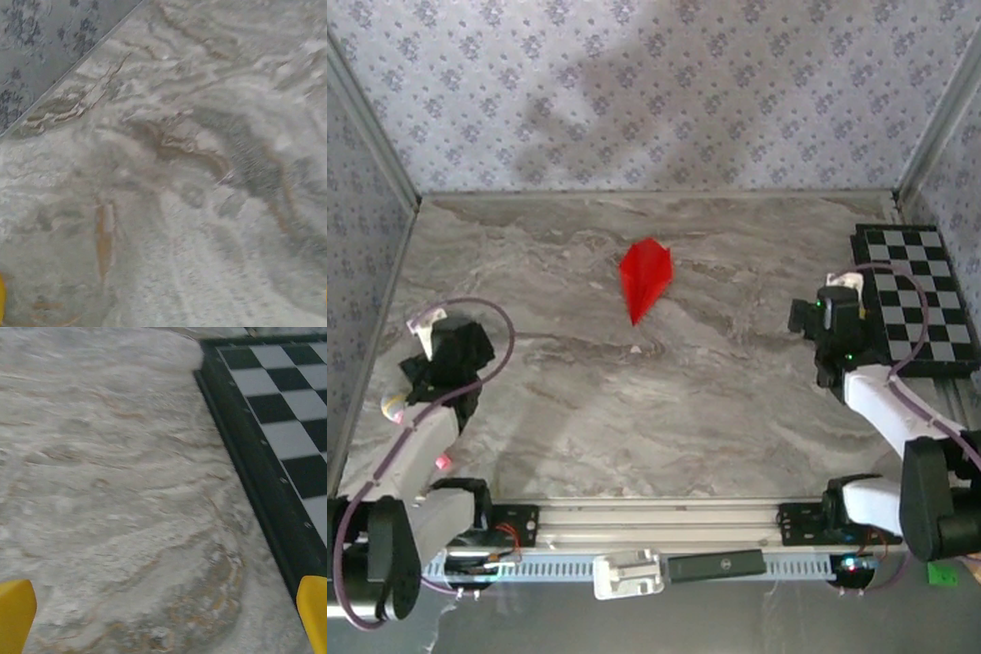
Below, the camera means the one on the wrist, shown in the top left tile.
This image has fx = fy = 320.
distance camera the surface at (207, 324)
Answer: 17.7 centimetres.
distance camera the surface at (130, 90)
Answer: 26.6 centimetres.
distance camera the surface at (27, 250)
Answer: 20.5 centimetres.
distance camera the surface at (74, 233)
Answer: 20.8 centimetres.
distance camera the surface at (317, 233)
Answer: 19.8 centimetres.
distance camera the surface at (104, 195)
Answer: 22.1 centimetres.
